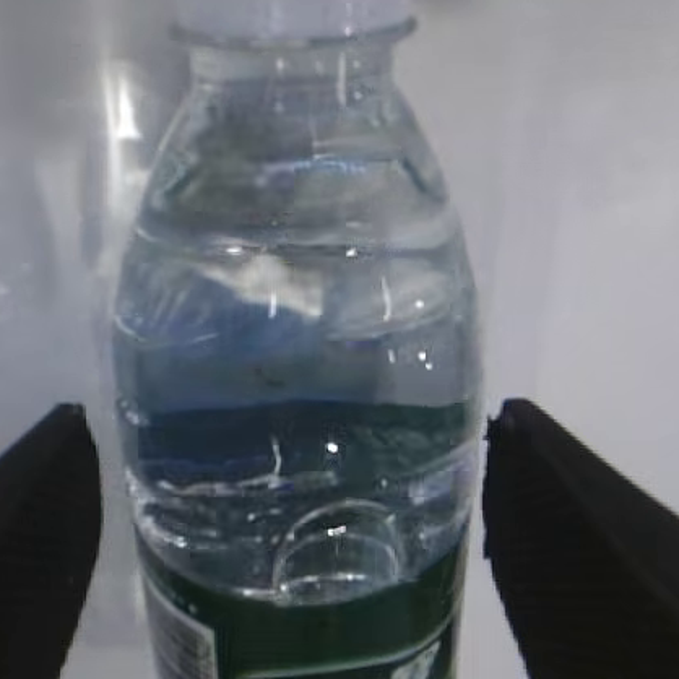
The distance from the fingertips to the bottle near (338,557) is 2.2 centimetres.
